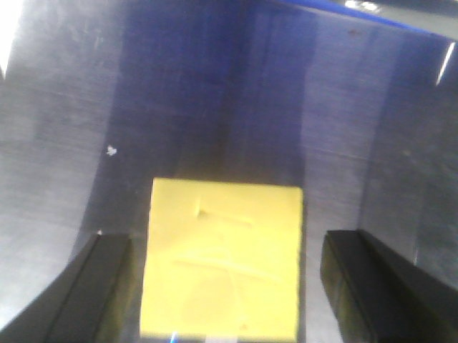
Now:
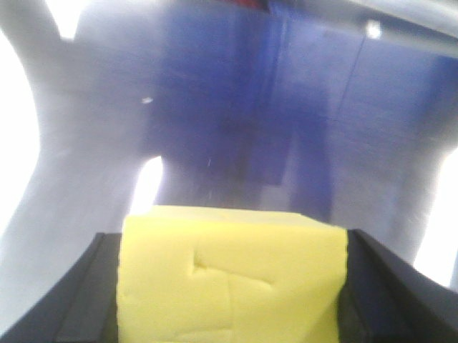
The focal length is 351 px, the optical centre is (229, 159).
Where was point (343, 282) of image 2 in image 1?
moved
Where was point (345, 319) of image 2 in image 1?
on the gripper
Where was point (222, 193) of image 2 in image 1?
hidden
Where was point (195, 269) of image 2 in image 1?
moved
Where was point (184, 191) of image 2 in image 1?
hidden
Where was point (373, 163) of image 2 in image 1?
[448, 229]
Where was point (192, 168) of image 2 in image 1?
hidden
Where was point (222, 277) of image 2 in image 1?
moved
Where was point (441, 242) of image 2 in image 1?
out of view
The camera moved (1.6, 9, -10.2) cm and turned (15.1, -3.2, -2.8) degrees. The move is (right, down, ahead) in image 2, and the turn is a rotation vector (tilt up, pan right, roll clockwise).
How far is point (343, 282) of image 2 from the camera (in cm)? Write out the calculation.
In image 1: it moved, so can't triangulate
Depth ~ 8.8 cm
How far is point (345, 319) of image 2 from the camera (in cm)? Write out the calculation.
In image 1: it moves with the camera, so can't triangulate
Depth ~ 8.3 cm
